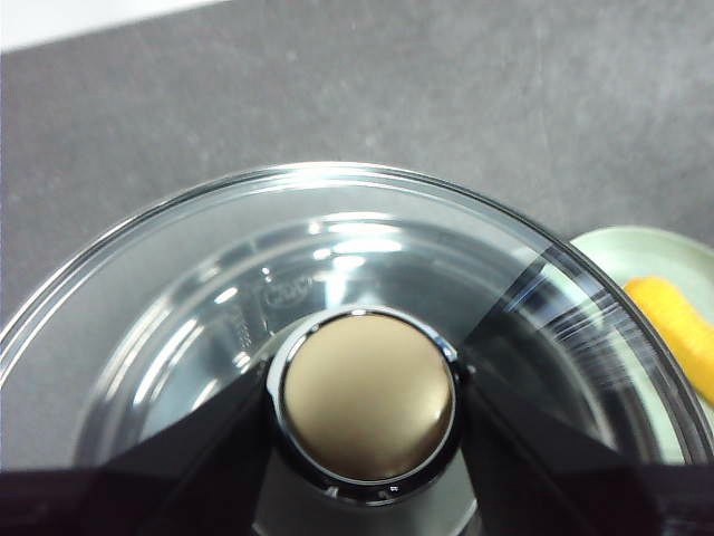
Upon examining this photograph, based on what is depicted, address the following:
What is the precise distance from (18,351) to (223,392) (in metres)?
0.096

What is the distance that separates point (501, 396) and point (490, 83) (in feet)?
1.713

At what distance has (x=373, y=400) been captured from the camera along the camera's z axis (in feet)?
0.334

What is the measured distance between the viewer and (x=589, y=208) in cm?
47.1

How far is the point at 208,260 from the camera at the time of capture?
184 mm

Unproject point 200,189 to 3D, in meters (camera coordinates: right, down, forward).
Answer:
(-0.061, -0.030, 0.188)

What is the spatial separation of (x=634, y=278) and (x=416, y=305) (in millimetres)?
296

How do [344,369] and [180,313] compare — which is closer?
[344,369]

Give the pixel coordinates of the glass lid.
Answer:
(201,324)

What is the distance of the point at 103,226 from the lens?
422mm

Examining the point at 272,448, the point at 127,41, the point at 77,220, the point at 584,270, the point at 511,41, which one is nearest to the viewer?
the point at 272,448

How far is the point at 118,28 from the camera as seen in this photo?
56.5cm

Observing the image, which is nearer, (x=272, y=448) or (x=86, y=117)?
(x=272, y=448)

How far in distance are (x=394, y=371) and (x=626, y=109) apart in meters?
0.557

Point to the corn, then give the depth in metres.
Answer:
(675, 329), 0.368 metres

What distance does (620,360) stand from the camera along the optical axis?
166 millimetres

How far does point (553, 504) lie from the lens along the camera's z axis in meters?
0.074

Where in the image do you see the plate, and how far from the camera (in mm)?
(625, 251), 431 mm

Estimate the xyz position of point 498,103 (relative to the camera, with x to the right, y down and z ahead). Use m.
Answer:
(0.141, -0.177, 0.542)

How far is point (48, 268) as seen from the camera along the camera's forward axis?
1.309 feet
